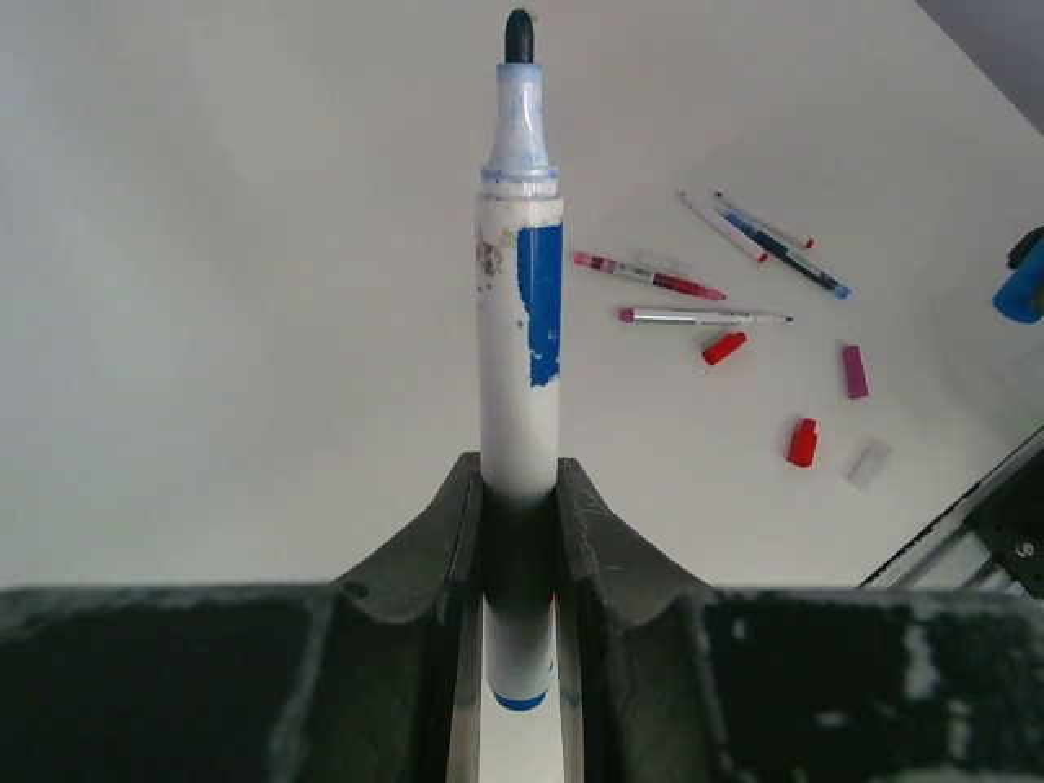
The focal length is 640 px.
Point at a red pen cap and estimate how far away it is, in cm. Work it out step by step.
Location: (803, 444)
Edges: (799, 465), (810, 420)
Apparent size = √((810 - 799)² + (465 - 420)²) = 46 px
Actual size ≈ 3.3 cm
Distance = focal length · actual size / apparent size = 640 · 3.3 / 46 = 45.9 cm
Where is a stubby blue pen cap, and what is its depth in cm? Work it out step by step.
Location: (1020, 297)
Edges: (1018, 243), (1018, 322)
Apparent size = 322 - 243 = 79 px
Actual size ≈ 2.4 cm
Distance = focal length · actual size / apparent size = 640 · 2.4 / 79 = 19.4 cm
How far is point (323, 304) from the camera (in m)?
0.43
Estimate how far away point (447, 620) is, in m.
0.07
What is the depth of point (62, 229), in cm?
41.9
